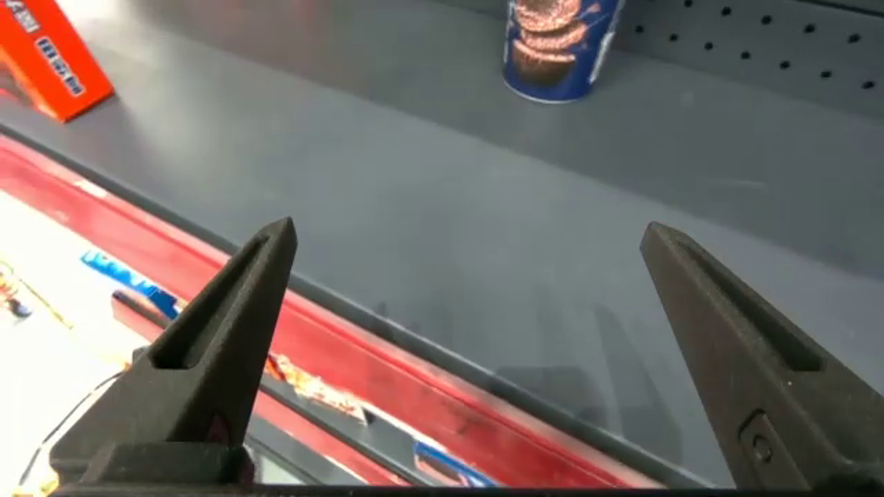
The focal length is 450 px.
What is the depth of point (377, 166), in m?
0.29
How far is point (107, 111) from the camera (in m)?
0.32
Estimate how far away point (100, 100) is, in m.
0.32
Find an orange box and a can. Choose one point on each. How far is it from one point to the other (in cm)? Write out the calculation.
Orange box: at (47, 60), depth ≈ 28.0 cm
Can: at (560, 29), depth ≈ 29.0 cm
Difference in the image plane ≈ 32.3 cm
Depth difference = 29.0 - 28.0 = 1.0 cm
Straight-line distance = √(difference in the image plane² + depth difference²) = √(32.3² + 1.0²) = 32.3 cm
